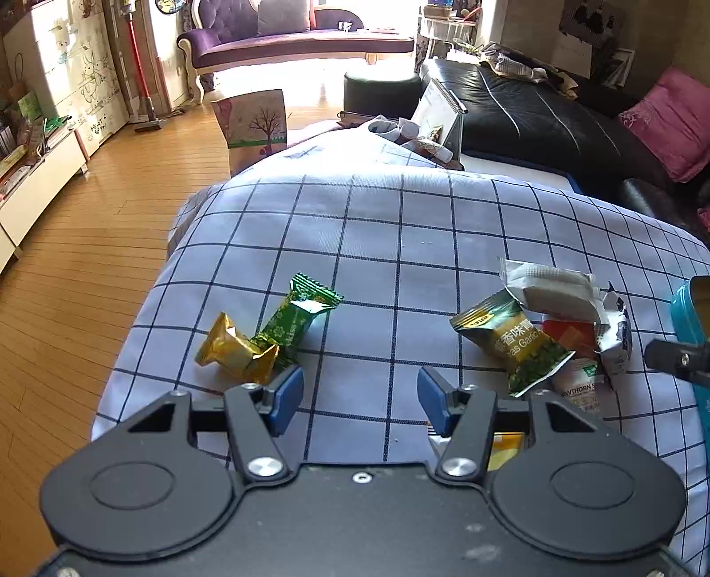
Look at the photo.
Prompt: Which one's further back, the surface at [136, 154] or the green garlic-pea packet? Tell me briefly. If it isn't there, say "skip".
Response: The surface at [136, 154].

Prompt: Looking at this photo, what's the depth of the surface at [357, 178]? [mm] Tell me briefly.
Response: 270 mm from the camera.

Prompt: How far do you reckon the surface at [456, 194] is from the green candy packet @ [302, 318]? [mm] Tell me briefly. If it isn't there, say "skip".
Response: 168 mm or so.

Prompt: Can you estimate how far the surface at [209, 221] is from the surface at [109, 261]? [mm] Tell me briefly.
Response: That's roughly 1179 mm.

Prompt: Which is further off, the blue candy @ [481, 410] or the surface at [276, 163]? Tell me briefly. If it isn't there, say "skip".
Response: skip

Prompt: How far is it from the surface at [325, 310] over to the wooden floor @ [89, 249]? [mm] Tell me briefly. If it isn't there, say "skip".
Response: It comes to 1477 mm.

